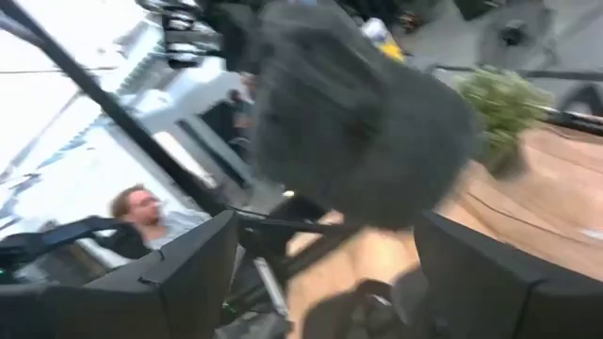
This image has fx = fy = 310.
[INFO] the surface at [444, 279] vs the surface at [470, 211] closest: the surface at [444, 279]
[INFO] depth diff the surface at [157, 101] - the surface at [510, 197]: 4519 millimeters
[INFO] farther object (the surface at [161, 119] | the surface at [559, 119]): the surface at [161, 119]
[INFO] the surface at [216, 157] distance from viewpoint: 5334 millimeters
[INFO] Distance (the surface at [216, 157], the surface at [157, 101]): 1335 millimeters
